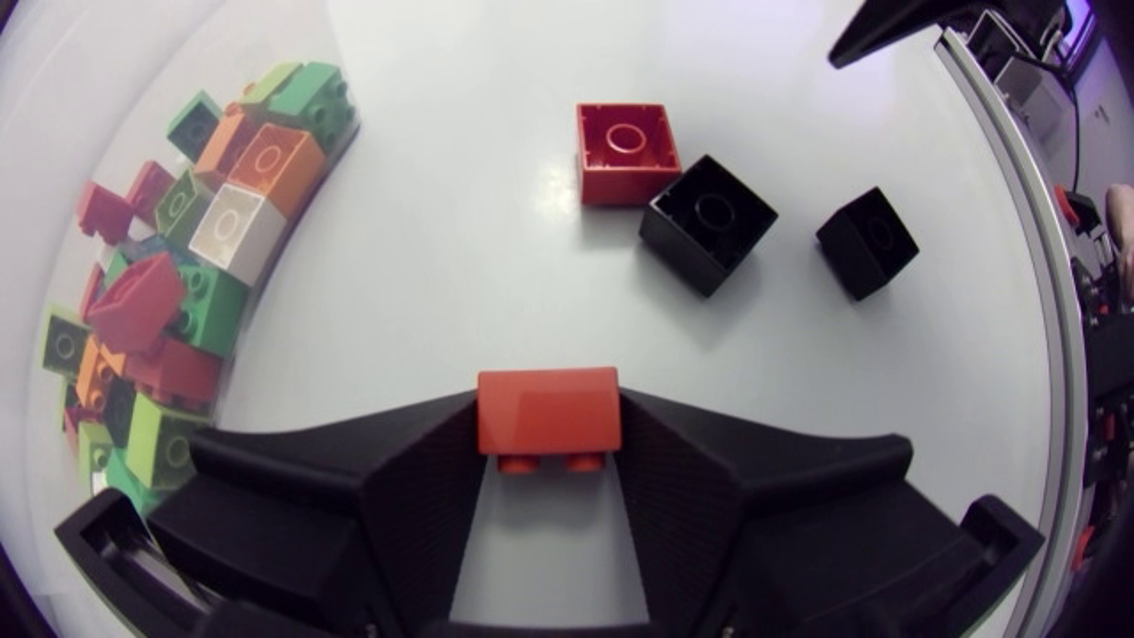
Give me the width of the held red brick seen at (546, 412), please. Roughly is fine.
19 mm
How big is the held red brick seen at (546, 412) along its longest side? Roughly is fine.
32 mm
